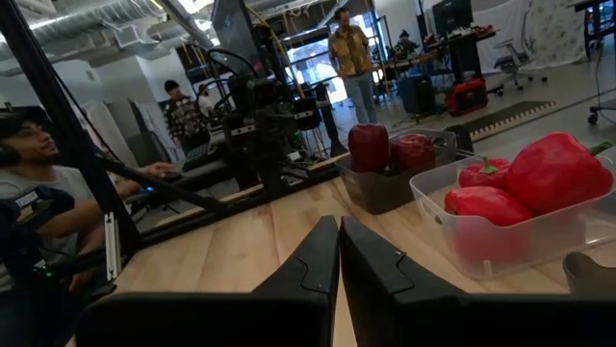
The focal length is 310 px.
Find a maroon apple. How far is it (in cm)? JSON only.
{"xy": [369, 139], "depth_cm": 52.3}
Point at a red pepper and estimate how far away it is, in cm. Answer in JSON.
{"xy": [559, 177], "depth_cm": 29.4}
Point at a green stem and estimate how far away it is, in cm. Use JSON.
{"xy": [488, 169], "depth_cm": 38.4}
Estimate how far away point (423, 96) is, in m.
4.893
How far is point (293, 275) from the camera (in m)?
0.065
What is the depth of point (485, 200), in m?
0.323
